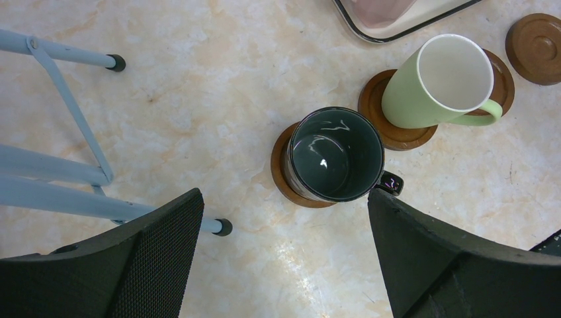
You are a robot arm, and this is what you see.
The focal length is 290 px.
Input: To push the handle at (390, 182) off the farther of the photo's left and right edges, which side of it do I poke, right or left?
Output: Right
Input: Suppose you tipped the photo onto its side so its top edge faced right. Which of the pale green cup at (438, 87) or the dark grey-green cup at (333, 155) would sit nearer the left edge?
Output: The dark grey-green cup
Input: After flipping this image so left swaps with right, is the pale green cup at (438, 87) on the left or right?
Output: Left
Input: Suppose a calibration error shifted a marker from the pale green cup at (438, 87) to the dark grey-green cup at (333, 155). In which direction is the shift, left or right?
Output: Left
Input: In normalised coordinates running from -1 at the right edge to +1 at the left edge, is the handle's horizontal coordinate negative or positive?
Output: Negative
